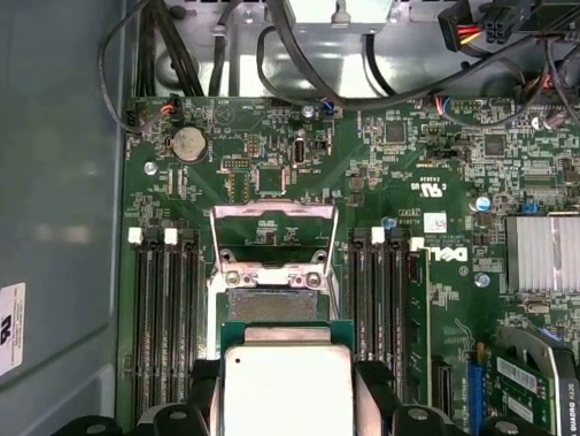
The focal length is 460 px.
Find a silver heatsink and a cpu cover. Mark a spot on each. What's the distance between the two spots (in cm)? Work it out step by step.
Silver heatsink: pixel (551, 252), depth ≈ 25.0 cm
Cpu cover: pixel (275, 229), depth ≈ 26.8 cm
Offset in the image plane ≈ 15.3 cm
Depth offset = 26.8 - 25.0 = 1.8 cm
Total distance = √(offset in the image plane² + depth offset²) = √(15.3² + 1.8²) = 15.4 cm
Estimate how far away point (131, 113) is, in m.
0.28
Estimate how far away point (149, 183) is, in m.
0.27
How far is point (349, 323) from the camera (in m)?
0.15
